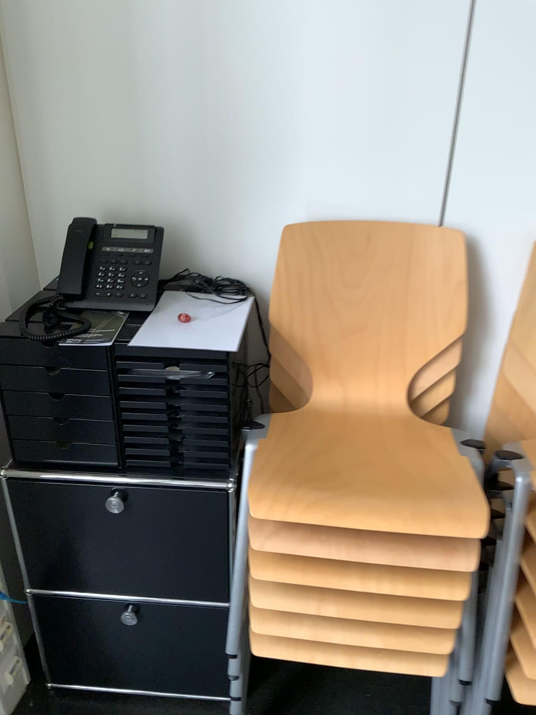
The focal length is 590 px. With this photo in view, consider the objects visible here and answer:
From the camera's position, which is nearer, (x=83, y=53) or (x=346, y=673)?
(x=83, y=53)

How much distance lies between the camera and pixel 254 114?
1.30 meters

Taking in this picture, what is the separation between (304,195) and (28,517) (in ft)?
3.48

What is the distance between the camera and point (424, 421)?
1.36 m

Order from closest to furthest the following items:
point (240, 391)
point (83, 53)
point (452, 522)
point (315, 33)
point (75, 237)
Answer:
point (452, 522) → point (315, 33) → point (83, 53) → point (75, 237) → point (240, 391)

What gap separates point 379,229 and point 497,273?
291mm

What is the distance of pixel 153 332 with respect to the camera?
119cm

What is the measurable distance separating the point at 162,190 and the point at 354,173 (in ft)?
1.48

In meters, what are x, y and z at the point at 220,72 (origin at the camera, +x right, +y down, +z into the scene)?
(-0.10, -0.59, 1.27)

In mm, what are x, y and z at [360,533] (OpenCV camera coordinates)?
(167, 329, 1066)

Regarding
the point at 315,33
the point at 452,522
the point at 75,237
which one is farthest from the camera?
the point at 75,237

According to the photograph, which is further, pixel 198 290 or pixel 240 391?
pixel 240 391

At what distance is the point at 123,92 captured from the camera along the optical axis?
1327mm

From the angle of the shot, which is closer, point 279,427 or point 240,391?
point 279,427

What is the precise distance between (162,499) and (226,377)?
12.3 inches

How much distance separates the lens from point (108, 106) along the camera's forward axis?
135 centimetres

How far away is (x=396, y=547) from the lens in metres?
1.05

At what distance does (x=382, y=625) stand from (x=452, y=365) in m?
0.58

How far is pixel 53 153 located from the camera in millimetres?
1415

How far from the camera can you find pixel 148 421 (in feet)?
4.21

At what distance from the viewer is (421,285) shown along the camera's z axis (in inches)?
51.8

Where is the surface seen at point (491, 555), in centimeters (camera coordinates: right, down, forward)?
(45, 42, 120)

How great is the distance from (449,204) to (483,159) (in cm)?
11
